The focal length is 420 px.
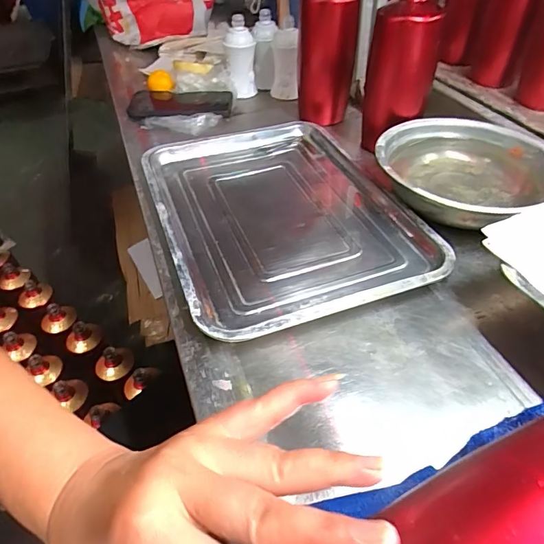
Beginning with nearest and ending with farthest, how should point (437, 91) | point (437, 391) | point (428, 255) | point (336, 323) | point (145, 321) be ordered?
1. point (437, 391)
2. point (336, 323)
3. point (428, 255)
4. point (437, 91)
5. point (145, 321)

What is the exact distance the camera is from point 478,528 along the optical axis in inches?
6.14

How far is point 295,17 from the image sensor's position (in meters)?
0.69

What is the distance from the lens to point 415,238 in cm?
44.5

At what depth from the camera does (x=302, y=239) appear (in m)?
0.46

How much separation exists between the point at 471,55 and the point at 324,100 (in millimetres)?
280

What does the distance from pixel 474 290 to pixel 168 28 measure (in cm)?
96.7

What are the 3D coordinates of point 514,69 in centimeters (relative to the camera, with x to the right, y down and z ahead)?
(38.8, -32.5, 68.1)

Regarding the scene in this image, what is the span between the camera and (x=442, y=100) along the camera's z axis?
634 mm

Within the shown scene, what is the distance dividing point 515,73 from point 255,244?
1.801 feet

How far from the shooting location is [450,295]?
402 mm

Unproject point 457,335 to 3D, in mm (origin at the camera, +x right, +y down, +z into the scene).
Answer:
(158, 54, 363)

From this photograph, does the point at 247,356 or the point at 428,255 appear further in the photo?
the point at 428,255

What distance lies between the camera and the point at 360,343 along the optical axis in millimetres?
358

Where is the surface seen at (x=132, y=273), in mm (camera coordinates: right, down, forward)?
(-415, 5, 1260)

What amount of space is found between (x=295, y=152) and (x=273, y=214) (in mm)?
144

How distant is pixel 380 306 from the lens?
0.39m

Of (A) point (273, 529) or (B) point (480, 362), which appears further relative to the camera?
(B) point (480, 362)

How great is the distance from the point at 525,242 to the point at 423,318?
11.0 centimetres

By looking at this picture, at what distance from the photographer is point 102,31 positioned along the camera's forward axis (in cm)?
112.6

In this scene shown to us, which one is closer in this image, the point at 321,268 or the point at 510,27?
the point at 321,268

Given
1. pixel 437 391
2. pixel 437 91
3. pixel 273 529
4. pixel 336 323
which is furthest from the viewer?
pixel 437 91

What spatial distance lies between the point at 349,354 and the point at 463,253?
0.18 metres
